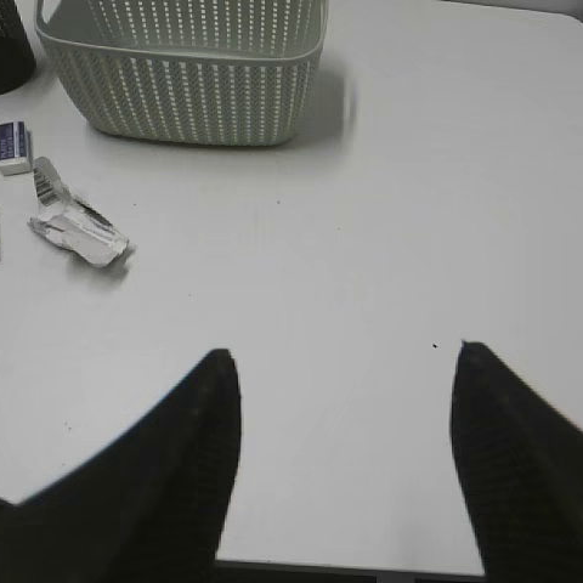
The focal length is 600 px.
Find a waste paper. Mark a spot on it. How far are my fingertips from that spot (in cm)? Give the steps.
Where the fingertips would meet: at (350, 394), depth ≈ 12.1 cm
Waste paper: at (78, 224), depth ≈ 41.4 cm
Ahead = object depth - fingertip depth = 41.4 - 12.1 = 29.3 cm
Right of the fingertips ≈ -19.0 cm
Down from the fingertips ≈ -5.7 cm
Straight-line distance = sqrt(ahead^2 + right^2 + down^2) = sqrt(29.3^2 + (-19.0)^2 + (-5.7)^2) = 35.4 cm
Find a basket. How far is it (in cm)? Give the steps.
Location: (185, 67)
Edge pixels: (57, 73), (313, 73)
Span in the image = 313 - 57 = 256 px
Physical span ≈ 18.3 cm
Distance from the camera = focal length * physical span / span in the image = 600 * 18.3 / 256 = 42.9 cm
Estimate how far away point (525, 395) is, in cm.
9.7
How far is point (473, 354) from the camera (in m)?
0.114
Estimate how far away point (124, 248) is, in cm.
40.1
